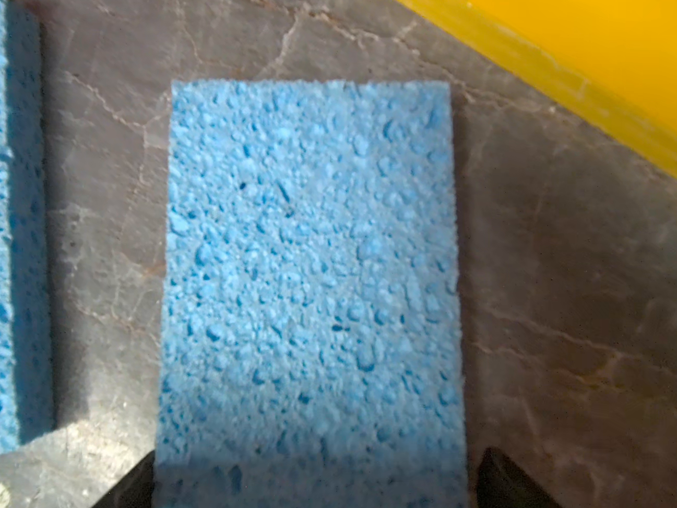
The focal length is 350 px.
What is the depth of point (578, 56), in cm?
10.4
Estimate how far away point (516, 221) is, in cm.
10.8
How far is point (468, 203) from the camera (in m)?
0.109
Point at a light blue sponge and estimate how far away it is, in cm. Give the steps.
Location: (312, 469)
Opposite edges: (161, 337), (460, 338)
Apparent size = √((460 - 161)² + (338 - 337)²) = 299 px
Actual size ≈ 7.3 cm
Depth = focal length × actual size / apparent size = 350 × 7.3 / 299 = 8.5 cm
